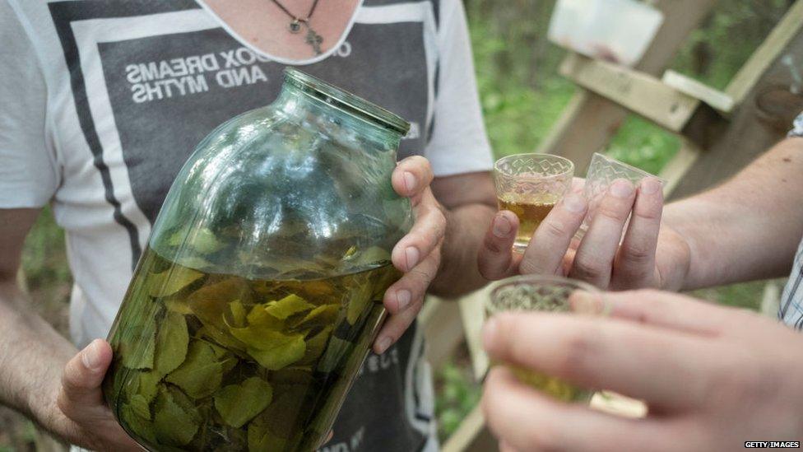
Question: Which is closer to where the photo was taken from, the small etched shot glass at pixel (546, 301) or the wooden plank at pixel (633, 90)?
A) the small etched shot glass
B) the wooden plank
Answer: A

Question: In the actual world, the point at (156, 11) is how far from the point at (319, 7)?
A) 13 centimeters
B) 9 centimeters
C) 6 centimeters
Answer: A

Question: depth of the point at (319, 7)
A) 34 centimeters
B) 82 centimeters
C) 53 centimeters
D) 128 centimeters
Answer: B

